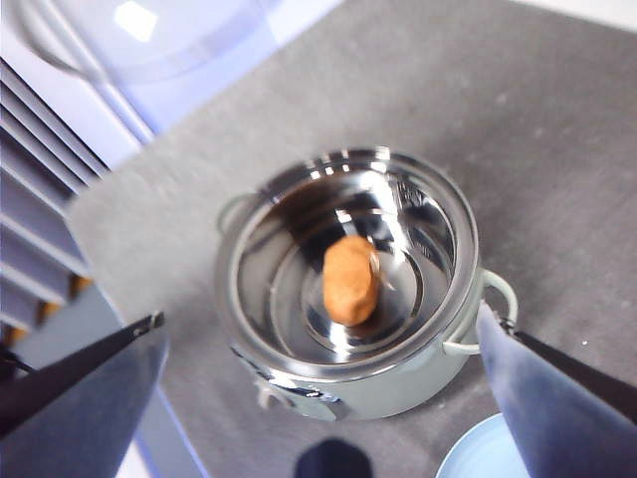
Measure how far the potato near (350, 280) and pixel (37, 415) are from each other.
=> I'd say 35.2 cm.
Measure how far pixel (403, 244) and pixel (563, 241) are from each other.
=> I'd say 17.3 cm.
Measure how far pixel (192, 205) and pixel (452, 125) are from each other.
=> I'd say 38.7 cm.
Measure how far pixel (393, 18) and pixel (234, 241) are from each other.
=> I'd say 57.0 cm.
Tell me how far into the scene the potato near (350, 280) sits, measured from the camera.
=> Approximately 41.1 cm.
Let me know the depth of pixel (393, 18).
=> It's 79.5 cm away.
